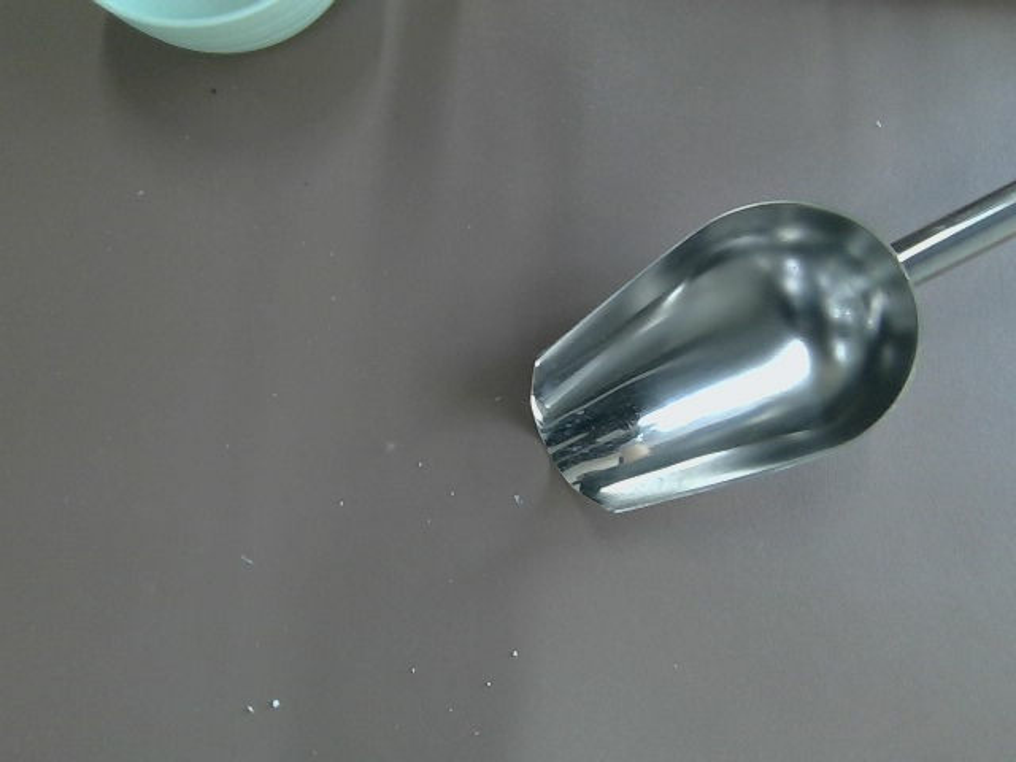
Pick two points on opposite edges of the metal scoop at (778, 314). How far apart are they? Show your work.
True size ~ 9.6 cm
Edges: (746, 207), (819, 451)
Size in the image = sqrt((819 - 746)**2 + (451 - 207)**2) = 255 px
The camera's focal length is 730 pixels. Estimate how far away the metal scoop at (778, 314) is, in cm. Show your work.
Distance from the camera = focal length * true size / size in the image = 730 * 9.6 / 255 = 27.5 cm
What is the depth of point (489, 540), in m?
0.307
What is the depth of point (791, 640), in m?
0.294
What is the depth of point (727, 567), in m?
0.299
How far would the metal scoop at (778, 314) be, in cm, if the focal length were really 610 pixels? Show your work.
Distance from the camera = focal length * true size / size in the image = 610 * 9.6 / 255 = 23.0 cm
